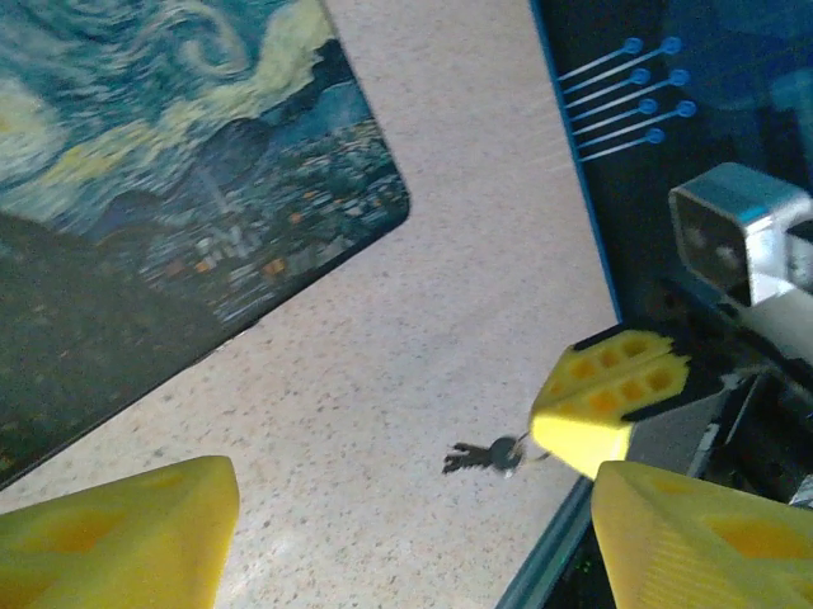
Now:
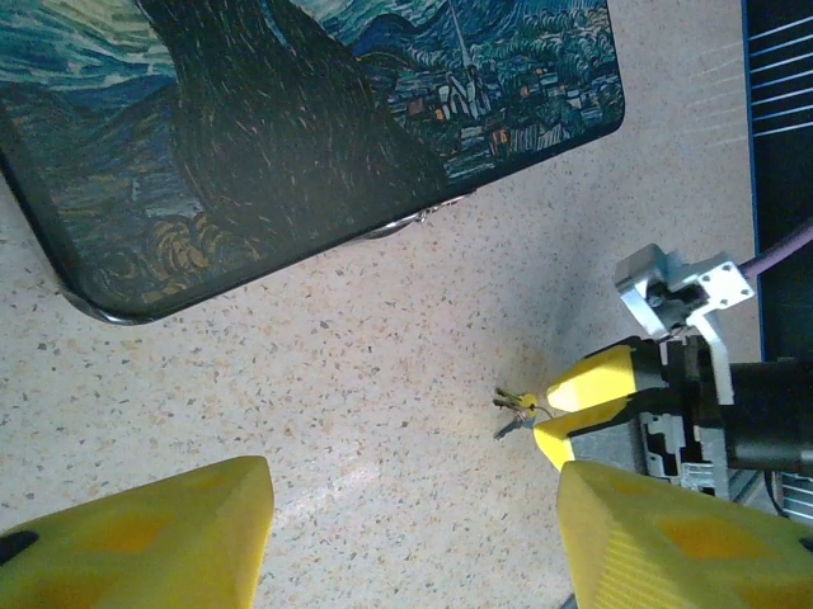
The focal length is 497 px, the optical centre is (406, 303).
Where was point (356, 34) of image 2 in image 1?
[92, 221]
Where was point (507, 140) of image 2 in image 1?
[283, 267]
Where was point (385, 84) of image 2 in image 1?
[134, 257]
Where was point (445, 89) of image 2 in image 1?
[204, 241]
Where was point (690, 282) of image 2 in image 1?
moved
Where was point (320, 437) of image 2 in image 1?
hidden
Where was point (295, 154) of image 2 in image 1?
[37, 353]
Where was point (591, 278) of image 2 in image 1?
[441, 330]
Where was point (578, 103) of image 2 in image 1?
[358, 210]
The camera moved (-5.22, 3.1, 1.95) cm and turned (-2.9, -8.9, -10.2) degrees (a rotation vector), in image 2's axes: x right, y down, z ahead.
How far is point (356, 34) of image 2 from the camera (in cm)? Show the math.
Match in image 1: (92, 221)
Lens distortion: small
Corrected for the turn = (92, 221) rotated by (2.9, 8.9, 10.2) degrees = (208, 158)
Parallax in x = 208 - 356 = -148 px
Pixels from centre = 208 - 406 = -198 px
Depth = (focal length × move right - pixels from centre × move ahead) / parallax = (497 × (-5.22) - (-198) × 1.95) / (-148) = (-2594.34 - (-386.1)) / (-148) = -2208.24 / (-148) = 14.9 cm
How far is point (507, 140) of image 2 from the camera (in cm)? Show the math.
Match in image 1: (283, 267)
Lens distortion: small
Corrected for the turn = (283, 267) rotated by (2.9, 8.9, 10.2) degrees = (372, 229)
Parallax in x = 372 - 507 = -135 px
Pixels from centre = 372 - 406 = -34 px
Depth = (focal length × move right - pixels from centre × move ahead) / parallax = (497 × (-5.22) - (-34) × 1.95) / (-135) = (-2594.34 - (-66.3)) / (-135) = -2528.04 / (-135) = 18.7 cm
